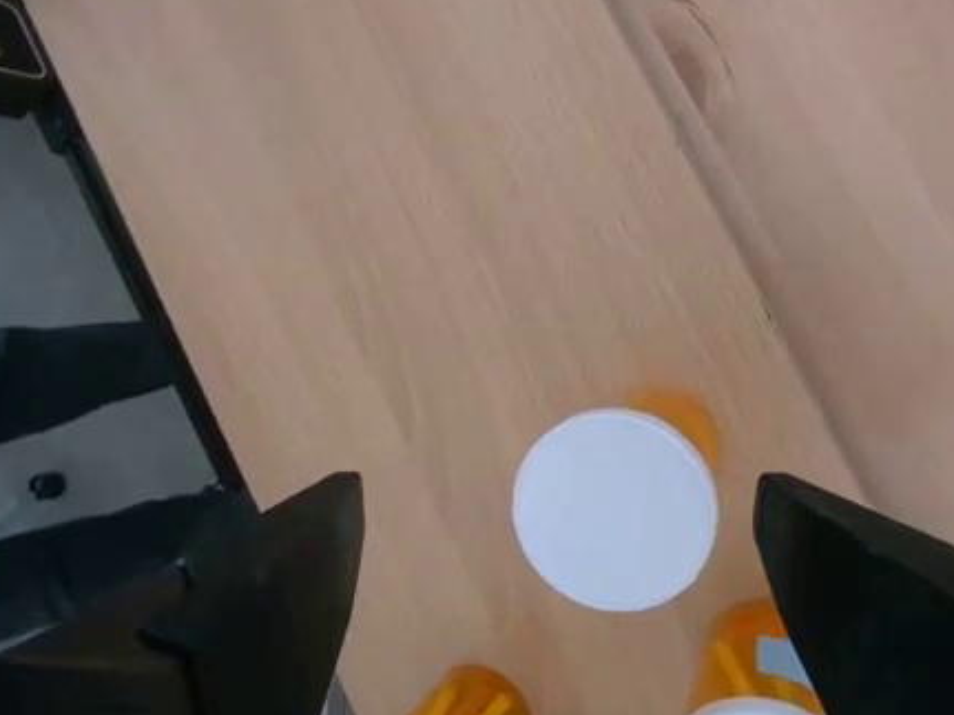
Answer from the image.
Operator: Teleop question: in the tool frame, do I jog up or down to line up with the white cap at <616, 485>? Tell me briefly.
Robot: Shift down.
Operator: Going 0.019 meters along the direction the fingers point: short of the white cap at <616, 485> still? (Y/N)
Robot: Y
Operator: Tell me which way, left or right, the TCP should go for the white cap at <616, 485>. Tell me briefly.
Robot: My answer: right.
